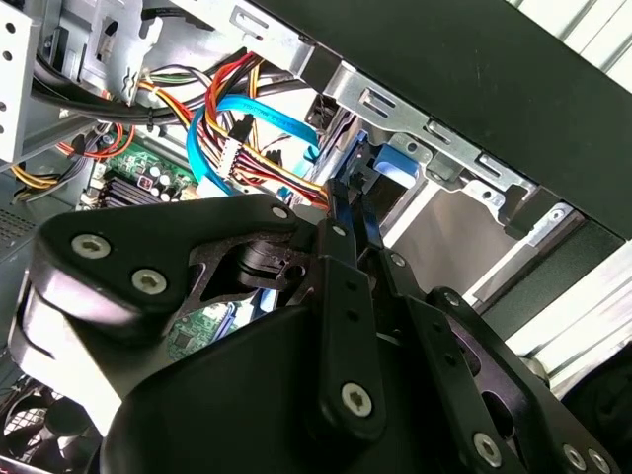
Prompt: how far away is the point at column 574, row 185 from the camera in this shot
(1) 19 millimeters
(2) 132 millimeters
(3) 70 millimeters
(4) 37 millimeters
Response: 2

Prompt: Which of the point at column 522, row 235 and the point at column 558, row 385 is at the greater distance from the camera?
(1) the point at column 558, row 385
(2) the point at column 522, row 235
Response: 1

Prompt: Need depth of the point at column 204, row 60 from the camera.
(1) 1518 millimeters
(2) 497 millimeters
(3) 284 millimeters
(4) 869 millimeters
Response: 3

Prompt: Straight-line distance, the point at column 204, row 60 to the point at column 558, row 385?
(1) 485 millimeters
(2) 925 millimeters
Response: 1

Prompt: Which lies at a shorter distance from the camera: the point at column 56, row 316 or the point at column 602, row 177?
(1) the point at column 56, row 316
(2) the point at column 602, row 177
Response: 1

Prompt: depth from camera for the point at column 454, row 34
(1) 239 millimeters
(2) 112 millimeters
(3) 53 millimeters
Response: 2

